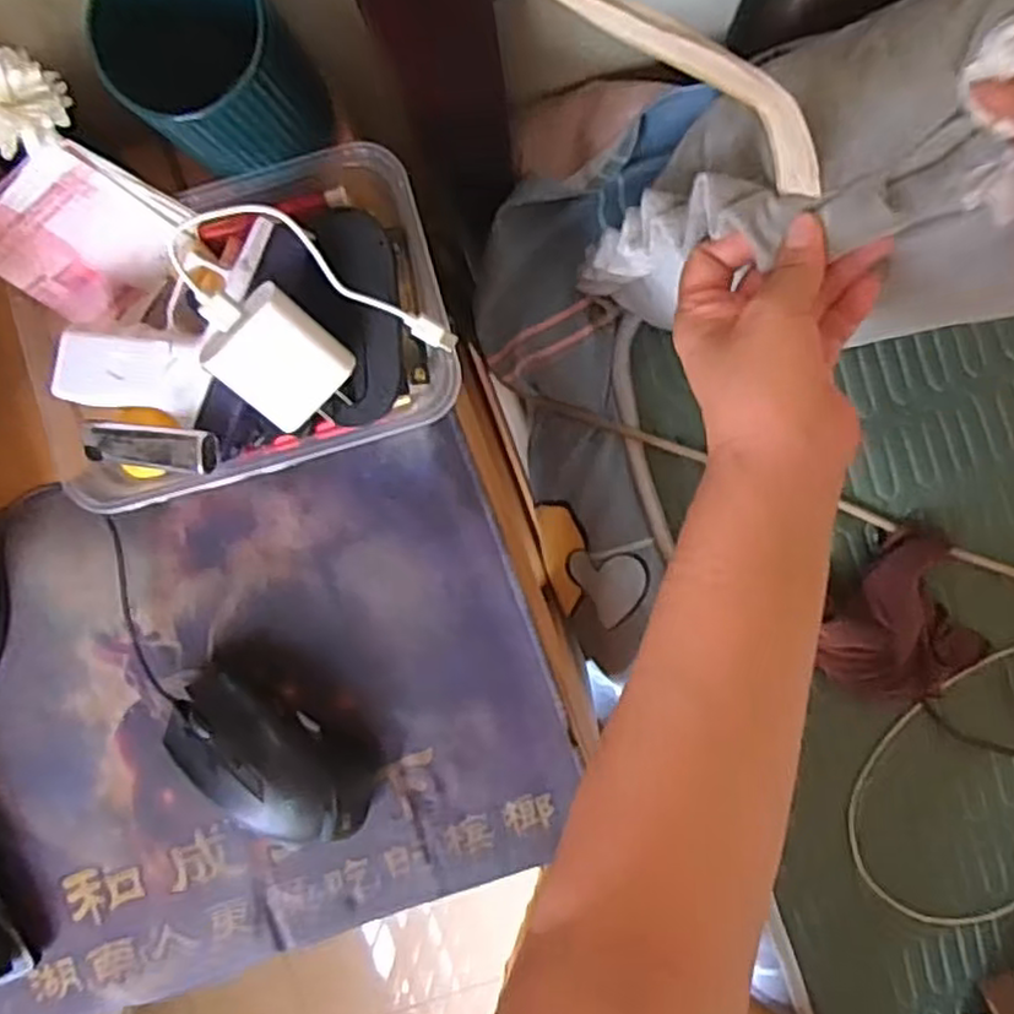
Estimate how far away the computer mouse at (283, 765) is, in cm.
45.5
